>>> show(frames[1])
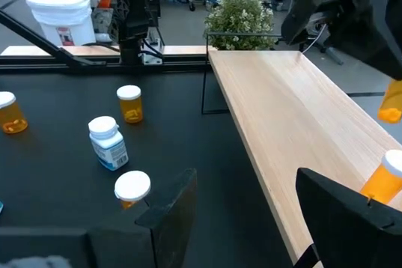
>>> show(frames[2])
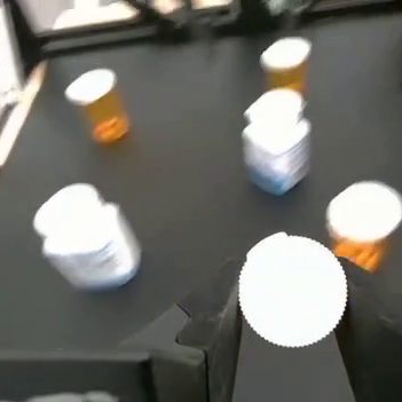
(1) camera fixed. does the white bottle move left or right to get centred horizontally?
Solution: left
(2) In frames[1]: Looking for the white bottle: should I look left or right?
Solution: left
